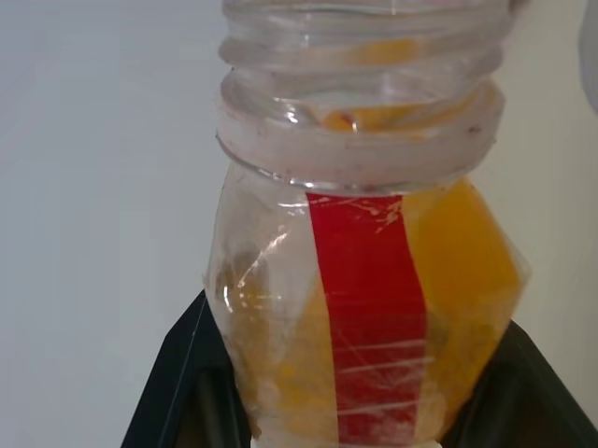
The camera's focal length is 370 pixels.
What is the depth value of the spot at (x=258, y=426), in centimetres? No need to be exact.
7 cm
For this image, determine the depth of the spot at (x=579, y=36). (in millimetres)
273 mm
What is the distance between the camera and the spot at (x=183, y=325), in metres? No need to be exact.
0.07 m
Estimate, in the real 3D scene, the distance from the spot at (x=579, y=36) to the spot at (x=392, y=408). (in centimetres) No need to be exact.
33 cm
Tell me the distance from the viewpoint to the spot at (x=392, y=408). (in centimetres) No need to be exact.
6 cm
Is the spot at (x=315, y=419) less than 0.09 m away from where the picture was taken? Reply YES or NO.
YES
